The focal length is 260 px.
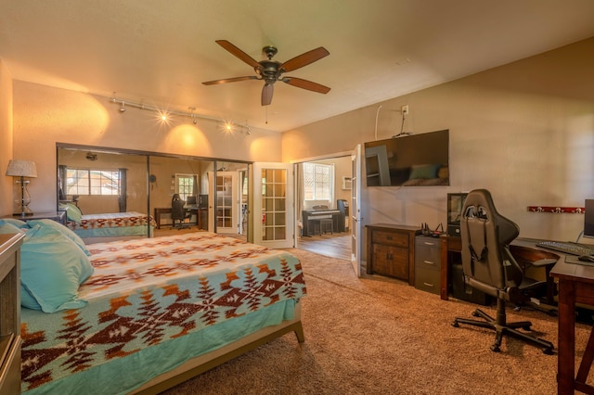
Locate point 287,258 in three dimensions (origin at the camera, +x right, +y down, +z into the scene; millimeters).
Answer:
(-81, 505, 2184)

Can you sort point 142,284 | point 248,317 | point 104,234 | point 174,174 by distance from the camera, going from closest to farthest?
point 142,284 < point 248,317 < point 104,234 < point 174,174

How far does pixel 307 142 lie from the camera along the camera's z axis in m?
5.65

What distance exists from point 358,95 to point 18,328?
13.6 feet

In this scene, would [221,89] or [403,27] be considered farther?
[221,89]

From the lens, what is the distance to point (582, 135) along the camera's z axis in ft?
8.64

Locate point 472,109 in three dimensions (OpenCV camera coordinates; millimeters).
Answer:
(2217, -1106, 3312)

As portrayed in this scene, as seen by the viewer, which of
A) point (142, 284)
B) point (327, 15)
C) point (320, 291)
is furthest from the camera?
point (320, 291)

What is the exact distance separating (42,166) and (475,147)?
18.7 ft

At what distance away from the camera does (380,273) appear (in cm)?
390

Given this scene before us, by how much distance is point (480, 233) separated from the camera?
85.0 inches

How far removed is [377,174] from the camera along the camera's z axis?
4102 mm

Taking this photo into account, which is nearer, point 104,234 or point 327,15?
point 327,15

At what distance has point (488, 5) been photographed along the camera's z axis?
82.4 inches

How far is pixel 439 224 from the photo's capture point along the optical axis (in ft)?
11.8

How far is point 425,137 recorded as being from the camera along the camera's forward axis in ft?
11.5

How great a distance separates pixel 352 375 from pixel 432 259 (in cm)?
201

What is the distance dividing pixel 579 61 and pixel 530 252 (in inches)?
78.2

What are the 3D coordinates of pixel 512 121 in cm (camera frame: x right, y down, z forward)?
(248, -88, 302)

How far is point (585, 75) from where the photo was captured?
2598 millimetres

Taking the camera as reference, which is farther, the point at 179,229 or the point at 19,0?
the point at 179,229

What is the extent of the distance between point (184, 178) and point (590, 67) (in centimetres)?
559

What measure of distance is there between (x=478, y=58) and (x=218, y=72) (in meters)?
2.99
